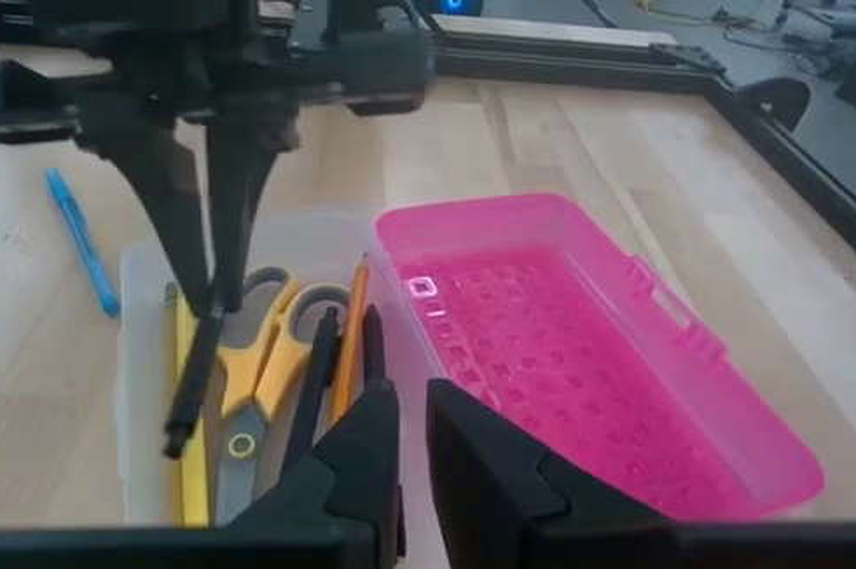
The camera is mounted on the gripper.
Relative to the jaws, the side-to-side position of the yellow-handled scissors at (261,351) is 2.5 in left.
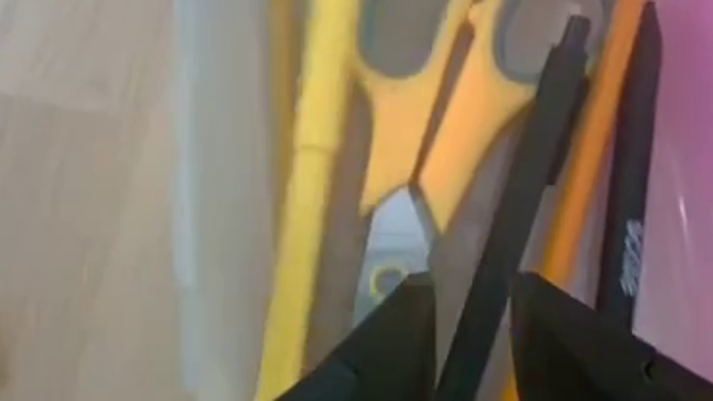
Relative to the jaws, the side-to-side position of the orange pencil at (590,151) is 1.4 in right.
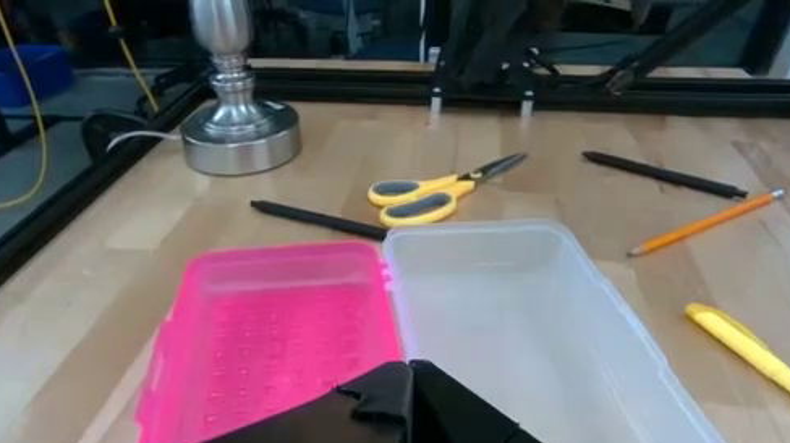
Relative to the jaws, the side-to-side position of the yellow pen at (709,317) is 8.8 in right.
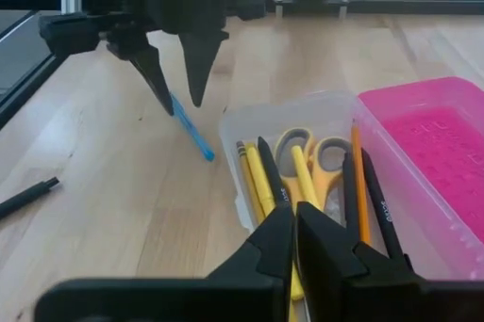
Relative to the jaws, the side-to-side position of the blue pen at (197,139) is 3.1 in left.
